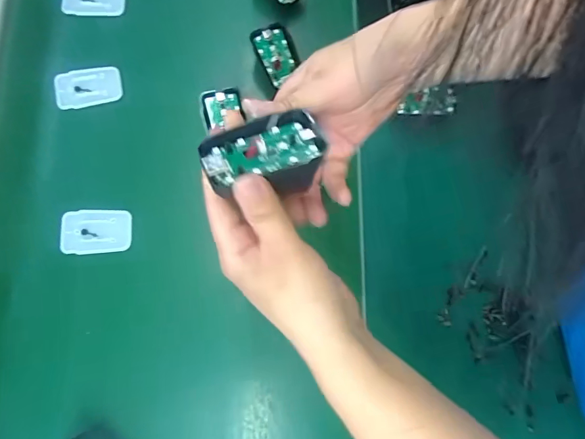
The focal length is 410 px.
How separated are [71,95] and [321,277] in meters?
0.375

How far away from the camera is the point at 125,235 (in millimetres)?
418

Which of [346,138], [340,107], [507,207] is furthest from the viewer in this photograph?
[507,207]

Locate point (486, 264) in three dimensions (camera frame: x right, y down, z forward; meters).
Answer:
(0.208, 0.048, 0.435)

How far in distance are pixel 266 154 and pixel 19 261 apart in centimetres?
39.0

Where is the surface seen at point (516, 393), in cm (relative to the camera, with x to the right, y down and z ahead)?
(22.8, 17.7, 41.3)

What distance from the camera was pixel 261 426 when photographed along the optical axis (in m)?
0.393

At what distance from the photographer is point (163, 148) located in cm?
67.5

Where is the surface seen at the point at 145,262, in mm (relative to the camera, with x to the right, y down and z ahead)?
(-189, 55, 523)

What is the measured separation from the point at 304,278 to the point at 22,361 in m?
0.396

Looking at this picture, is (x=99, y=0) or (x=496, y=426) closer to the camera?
(x=496, y=426)

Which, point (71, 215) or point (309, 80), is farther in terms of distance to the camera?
point (71, 215)

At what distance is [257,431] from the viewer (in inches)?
15.39

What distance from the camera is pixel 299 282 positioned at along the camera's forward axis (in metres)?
0.220

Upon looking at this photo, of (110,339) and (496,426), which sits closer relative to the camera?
(496,426)

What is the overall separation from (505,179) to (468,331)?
17.1 centimetres

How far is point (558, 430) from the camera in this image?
400mm

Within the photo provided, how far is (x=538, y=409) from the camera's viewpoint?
41.2cm

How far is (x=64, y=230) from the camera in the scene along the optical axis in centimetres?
41.2

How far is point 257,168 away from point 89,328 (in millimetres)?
367

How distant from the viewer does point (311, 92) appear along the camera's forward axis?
0.250 m

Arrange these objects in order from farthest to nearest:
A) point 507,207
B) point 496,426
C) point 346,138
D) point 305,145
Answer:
point 507,207 → point 496,426 → point 346,138 → point 305,145

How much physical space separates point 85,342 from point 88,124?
0.331 meters
